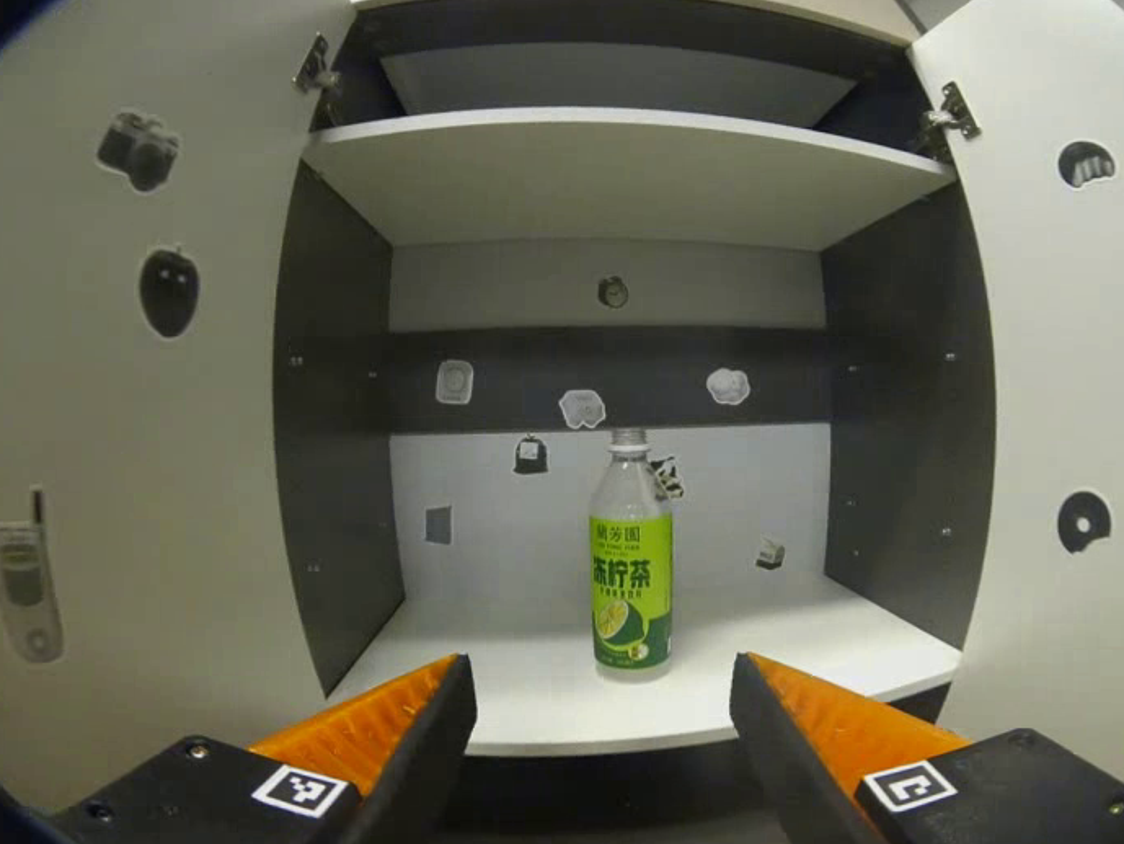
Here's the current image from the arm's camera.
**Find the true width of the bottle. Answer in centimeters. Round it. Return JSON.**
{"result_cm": 5}

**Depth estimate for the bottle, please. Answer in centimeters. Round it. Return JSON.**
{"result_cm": 34}

